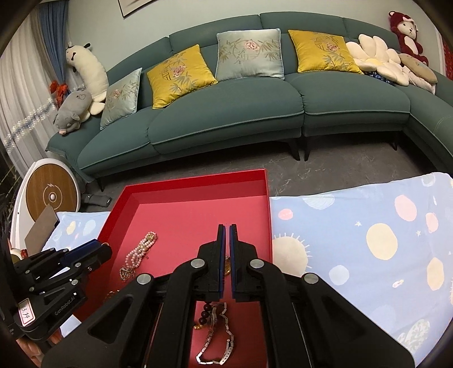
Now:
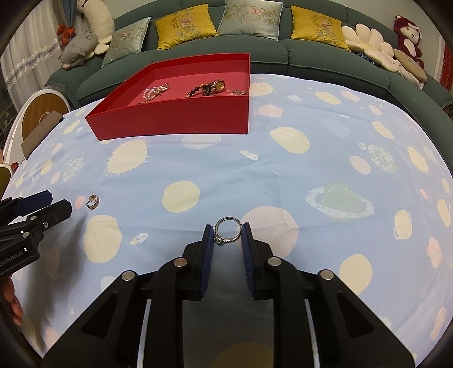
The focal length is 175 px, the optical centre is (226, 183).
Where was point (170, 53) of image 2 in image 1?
[167, 114]
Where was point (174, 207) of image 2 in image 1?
out of view
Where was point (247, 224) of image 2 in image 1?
out of view
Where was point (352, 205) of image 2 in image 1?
out of view
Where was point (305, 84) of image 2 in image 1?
[351, 210]
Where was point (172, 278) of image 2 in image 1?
on the gripper
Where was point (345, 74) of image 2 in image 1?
[368, 111]
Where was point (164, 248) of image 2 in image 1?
out of view
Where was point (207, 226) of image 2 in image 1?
out of view
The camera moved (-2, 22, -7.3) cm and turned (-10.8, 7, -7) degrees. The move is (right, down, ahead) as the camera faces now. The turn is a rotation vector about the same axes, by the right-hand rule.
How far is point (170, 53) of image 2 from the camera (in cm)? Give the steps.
Same point in image 1: (167, 114)
Lens distortion: too large to triangulate
Depth: about 72.2 cm
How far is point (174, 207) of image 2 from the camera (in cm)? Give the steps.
Same point in image 1: out of view, so can't triangulate
Depth: about 14.4 cm
